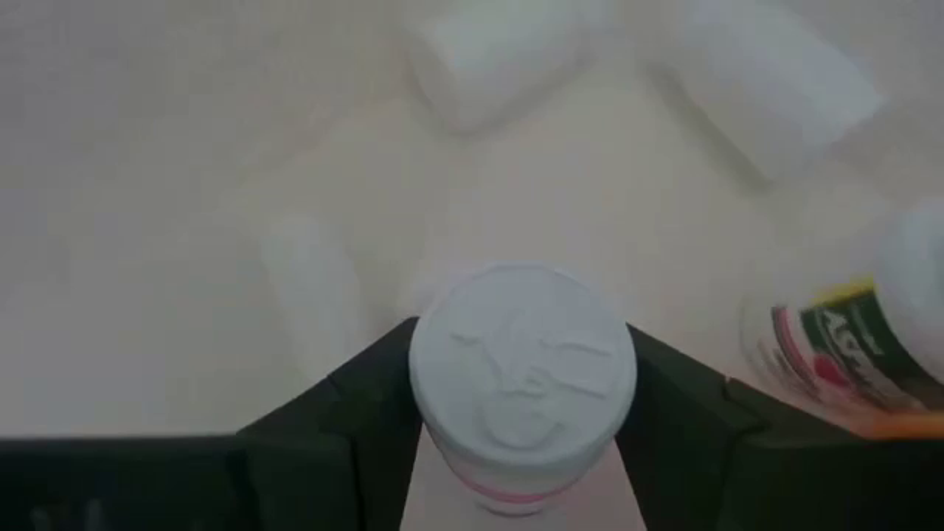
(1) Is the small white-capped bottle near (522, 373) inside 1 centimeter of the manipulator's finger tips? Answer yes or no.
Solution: no
